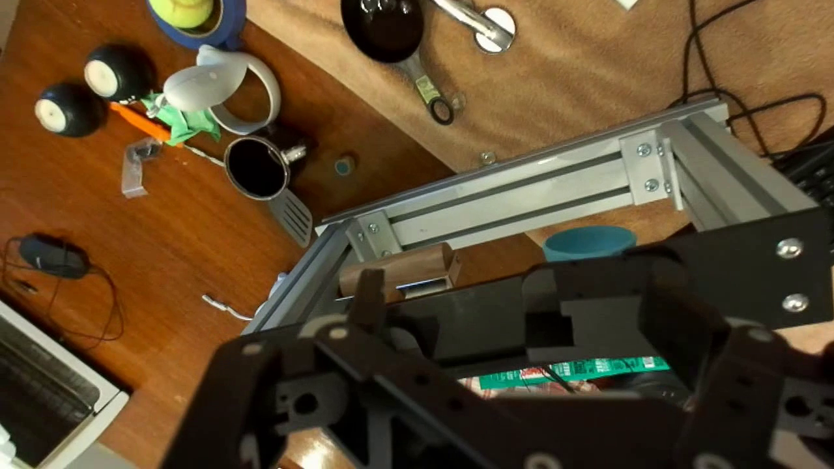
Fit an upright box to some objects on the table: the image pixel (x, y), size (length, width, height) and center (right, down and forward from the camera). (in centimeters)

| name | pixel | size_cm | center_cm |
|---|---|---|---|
| black mug | [257, 164] | [10.2, 7.3, 8.5] | [-16.6, -10.0, 56.4] |

